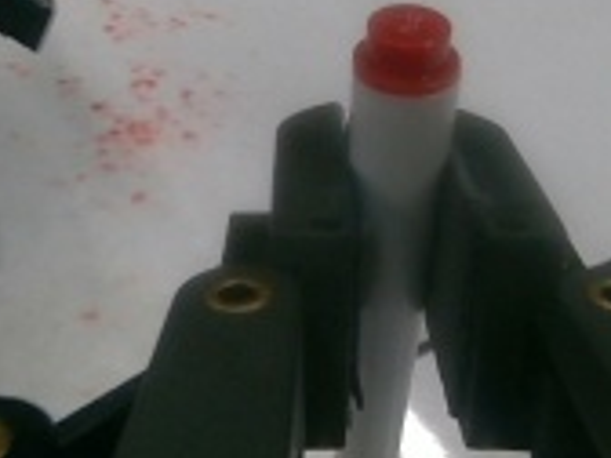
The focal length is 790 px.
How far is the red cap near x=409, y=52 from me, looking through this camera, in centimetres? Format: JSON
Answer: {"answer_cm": 7.8}
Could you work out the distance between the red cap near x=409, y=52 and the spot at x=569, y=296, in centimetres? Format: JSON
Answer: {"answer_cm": 2.8}
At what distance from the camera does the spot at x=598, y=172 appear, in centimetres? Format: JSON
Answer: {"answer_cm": 25.2}
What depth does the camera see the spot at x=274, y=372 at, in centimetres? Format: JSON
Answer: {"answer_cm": 6.3}
